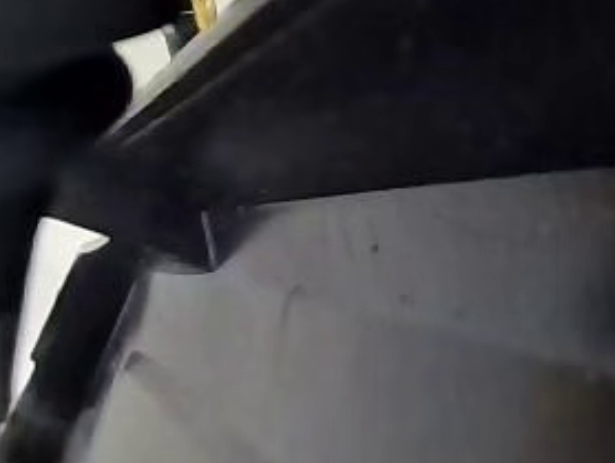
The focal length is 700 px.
point 412,200 camera depth (cm): 8.9
point 529,433 camera depth (cm): 7.1
Euclidean distance point 372,446 to point 412,200 (cm): 3.1
